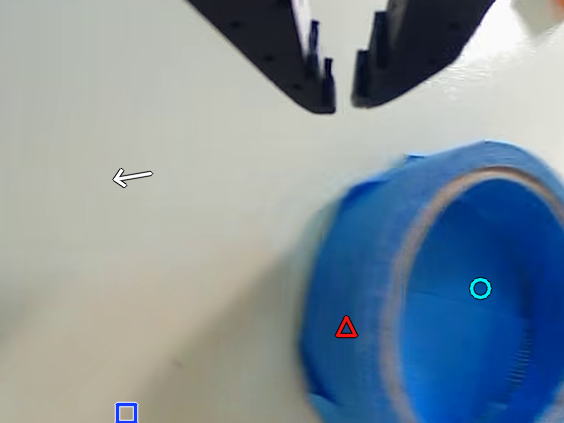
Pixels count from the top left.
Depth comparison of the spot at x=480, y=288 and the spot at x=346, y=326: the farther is the spot at x=480, y=288.
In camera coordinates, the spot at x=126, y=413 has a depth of 6.2 inches.
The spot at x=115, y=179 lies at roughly 6.0 inches from the camera.
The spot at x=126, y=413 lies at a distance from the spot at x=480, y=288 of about 2.6 inches.
